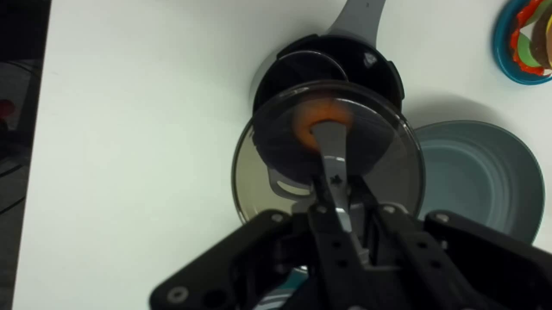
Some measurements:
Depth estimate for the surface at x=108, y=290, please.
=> 0.350 meters
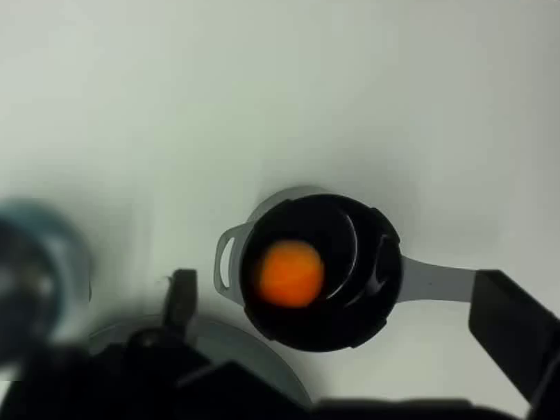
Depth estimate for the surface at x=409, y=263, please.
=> 0.451 meters
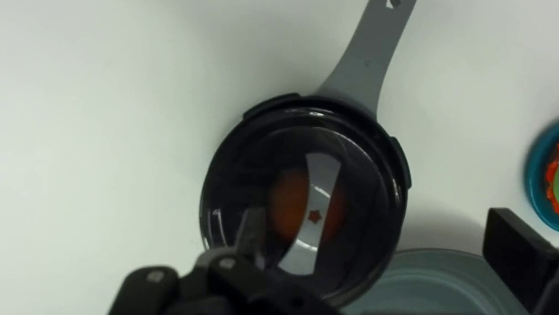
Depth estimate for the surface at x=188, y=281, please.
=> 0.115 meters
